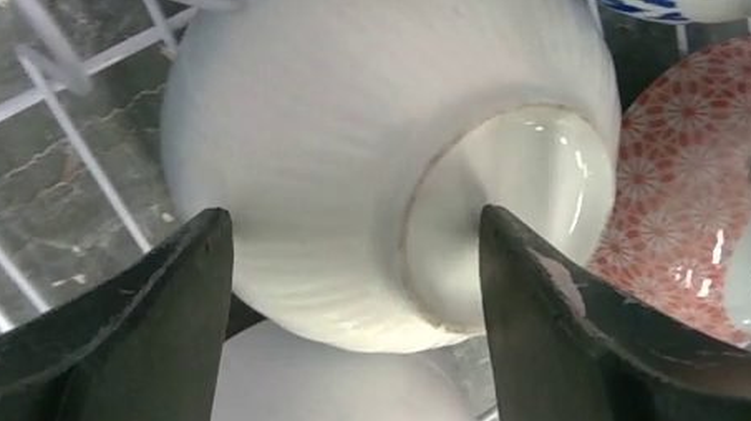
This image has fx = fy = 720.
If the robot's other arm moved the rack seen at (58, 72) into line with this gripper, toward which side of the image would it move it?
right
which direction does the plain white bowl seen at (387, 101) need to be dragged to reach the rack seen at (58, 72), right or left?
left
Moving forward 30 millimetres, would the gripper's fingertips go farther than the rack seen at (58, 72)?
nope
